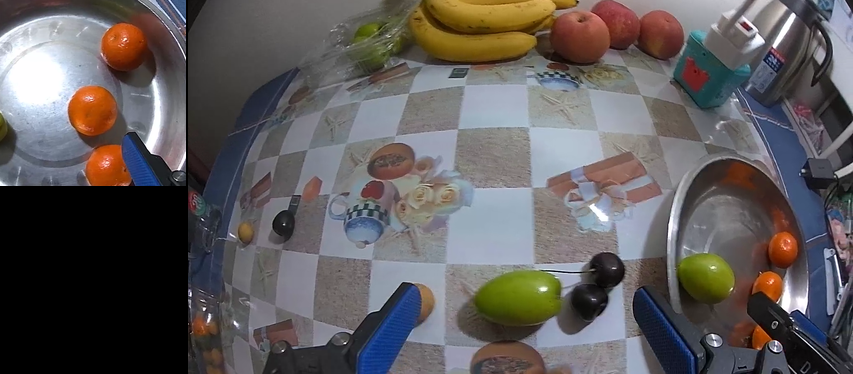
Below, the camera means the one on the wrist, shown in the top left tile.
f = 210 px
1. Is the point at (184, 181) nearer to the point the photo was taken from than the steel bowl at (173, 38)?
yes
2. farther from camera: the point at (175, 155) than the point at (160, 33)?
no
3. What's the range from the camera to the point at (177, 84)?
6.4in
